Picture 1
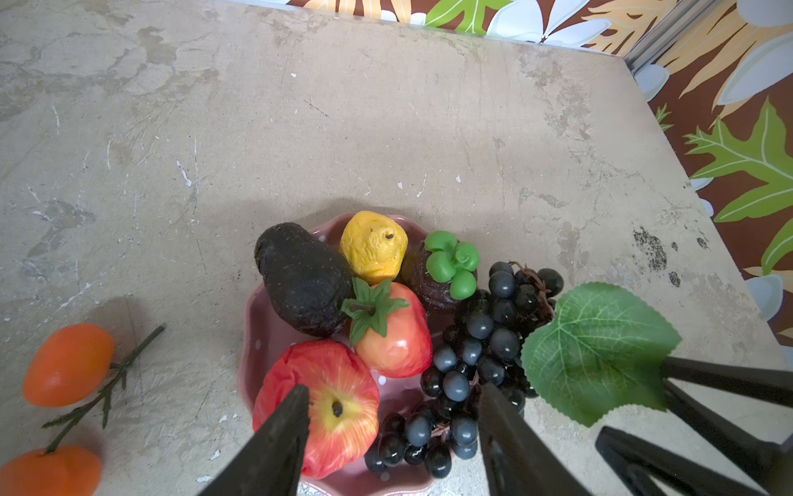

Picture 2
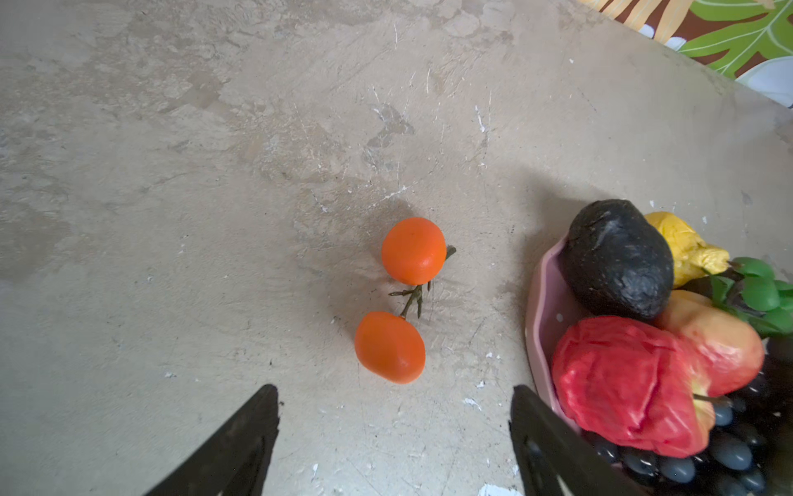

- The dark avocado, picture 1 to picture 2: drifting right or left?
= right
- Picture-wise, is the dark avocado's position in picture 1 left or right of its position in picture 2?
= left
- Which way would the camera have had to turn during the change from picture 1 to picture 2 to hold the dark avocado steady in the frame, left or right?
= right
